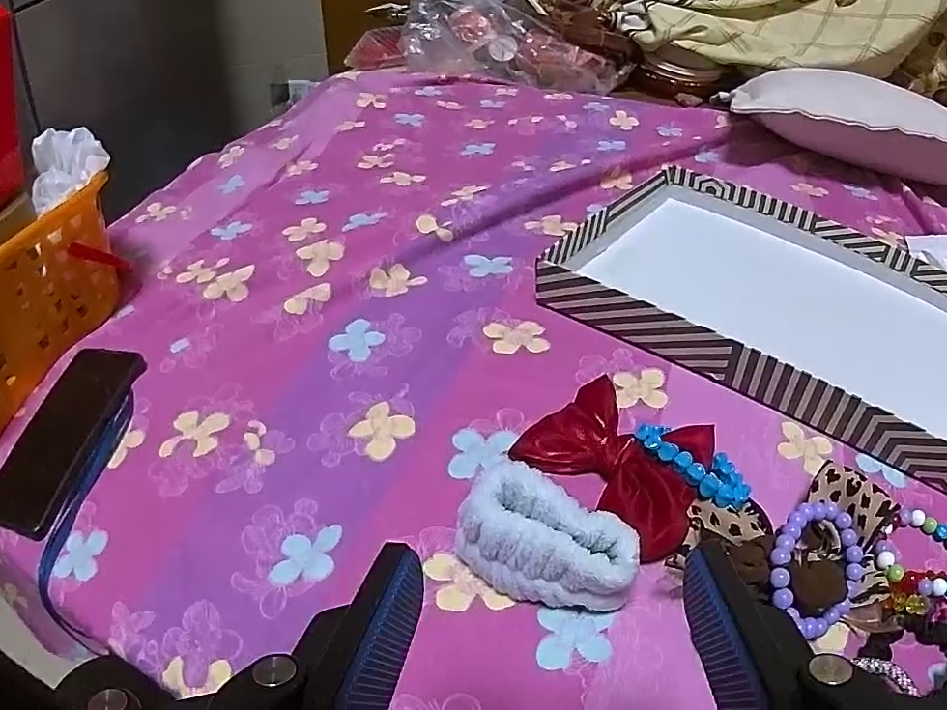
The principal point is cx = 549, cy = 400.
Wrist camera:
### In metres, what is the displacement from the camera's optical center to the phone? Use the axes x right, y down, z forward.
(-0.338, 0.023, 0.299)

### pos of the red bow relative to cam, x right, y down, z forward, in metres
(0.046, 0.045, 0.291)

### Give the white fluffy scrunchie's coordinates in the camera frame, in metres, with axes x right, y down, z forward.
(-0.013, 0.055, 0.240)

